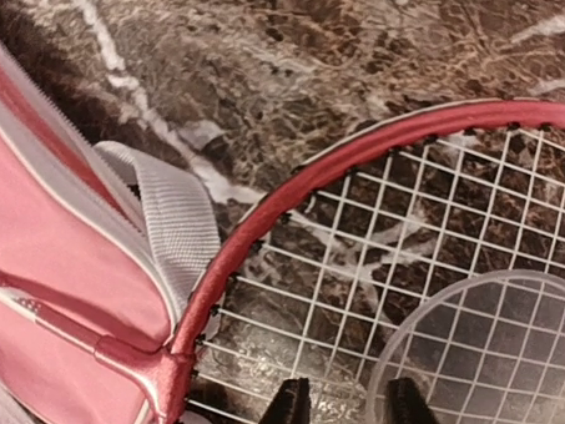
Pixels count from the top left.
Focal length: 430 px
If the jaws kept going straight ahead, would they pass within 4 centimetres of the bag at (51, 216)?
No
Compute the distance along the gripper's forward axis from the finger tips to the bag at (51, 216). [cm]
2.2
